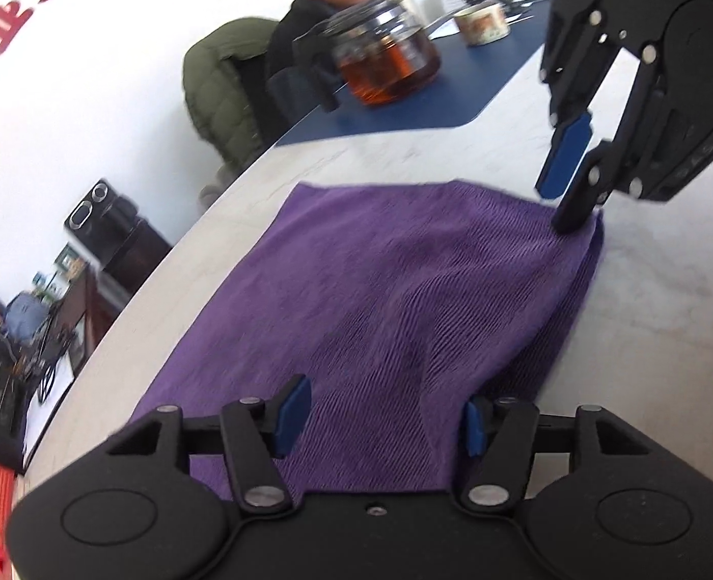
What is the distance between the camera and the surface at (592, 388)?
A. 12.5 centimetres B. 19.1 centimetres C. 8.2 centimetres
A.
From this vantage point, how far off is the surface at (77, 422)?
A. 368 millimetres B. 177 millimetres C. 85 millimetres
A.
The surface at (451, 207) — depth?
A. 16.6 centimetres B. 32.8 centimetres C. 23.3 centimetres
C.
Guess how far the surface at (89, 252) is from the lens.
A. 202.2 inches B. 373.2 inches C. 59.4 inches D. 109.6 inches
C.
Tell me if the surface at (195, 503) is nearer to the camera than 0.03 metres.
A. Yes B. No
B.
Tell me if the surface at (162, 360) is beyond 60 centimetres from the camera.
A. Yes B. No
B.
